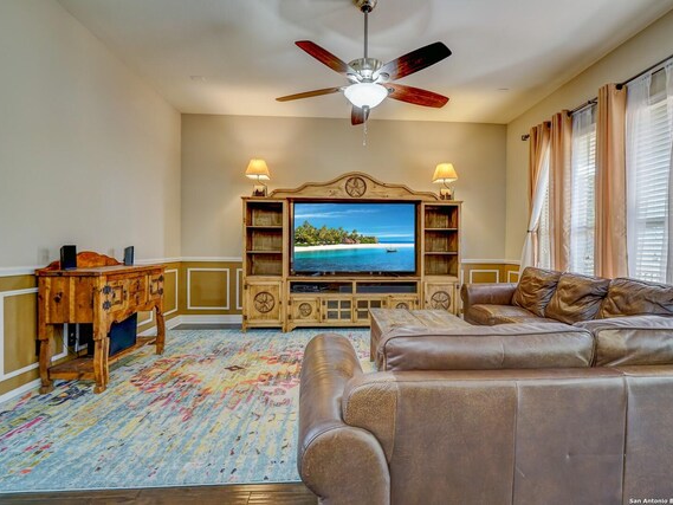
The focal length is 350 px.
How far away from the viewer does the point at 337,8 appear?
8.85ft

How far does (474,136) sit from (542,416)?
196 inches

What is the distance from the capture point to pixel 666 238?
2.53 metres

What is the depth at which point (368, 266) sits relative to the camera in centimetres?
480

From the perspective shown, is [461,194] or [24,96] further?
[461,194]

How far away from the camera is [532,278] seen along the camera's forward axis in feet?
11.7

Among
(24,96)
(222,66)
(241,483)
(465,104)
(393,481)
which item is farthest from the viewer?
(465,104)

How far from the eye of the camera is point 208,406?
247 centimetres

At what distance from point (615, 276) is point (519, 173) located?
7.72 feet

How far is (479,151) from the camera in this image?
5.19m

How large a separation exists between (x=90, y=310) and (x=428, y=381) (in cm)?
264

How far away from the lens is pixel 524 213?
4697 millimetres

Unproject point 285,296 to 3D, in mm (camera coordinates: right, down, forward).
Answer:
(-650, 567, 4572)

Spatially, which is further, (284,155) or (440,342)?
(284,155)

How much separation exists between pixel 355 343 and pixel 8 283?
9.86 ft

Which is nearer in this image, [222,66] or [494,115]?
[222,66]

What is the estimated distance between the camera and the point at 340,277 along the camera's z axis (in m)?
4.72

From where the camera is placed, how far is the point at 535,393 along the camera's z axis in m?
1.00

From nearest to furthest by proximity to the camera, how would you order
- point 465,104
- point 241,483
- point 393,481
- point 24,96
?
point 393,481 → point 241,483 → point 24,96 → point 465,104

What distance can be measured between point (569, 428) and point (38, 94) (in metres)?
3.76

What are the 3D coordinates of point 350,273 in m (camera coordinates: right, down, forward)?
(0.21, 0.30, 4.86)

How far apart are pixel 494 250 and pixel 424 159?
1761mm

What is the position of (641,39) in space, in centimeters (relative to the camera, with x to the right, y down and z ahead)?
(258, -180, 282)
